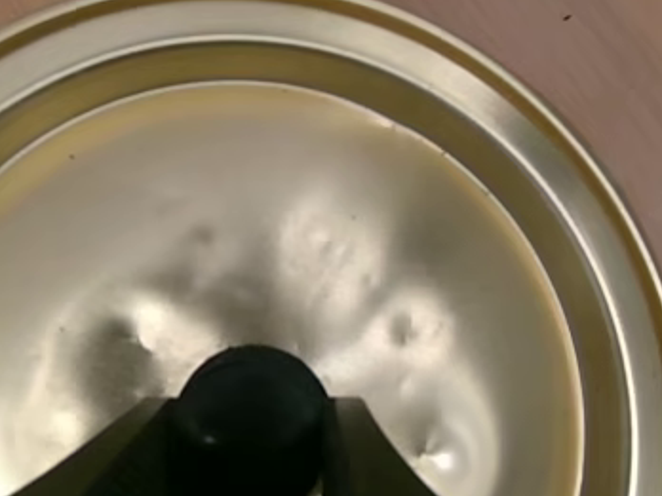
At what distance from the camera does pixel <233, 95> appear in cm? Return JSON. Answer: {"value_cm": 15.3}
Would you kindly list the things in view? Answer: A round dented metal object, a dark rounded shape with dark parts beside it, and a pinkish-brown surface.
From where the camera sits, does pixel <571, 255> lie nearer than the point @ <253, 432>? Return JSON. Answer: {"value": false}
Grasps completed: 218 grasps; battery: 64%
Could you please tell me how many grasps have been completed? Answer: 218 grasps have been completed.
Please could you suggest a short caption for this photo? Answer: Dented round metal object up close
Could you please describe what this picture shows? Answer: A round, shiny metal object with a dented centre and a stepped rim rests on a pinkish-brown surface, with a dark rounded shape at the bottom of the view.
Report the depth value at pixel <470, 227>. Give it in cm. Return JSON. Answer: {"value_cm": 15.5}
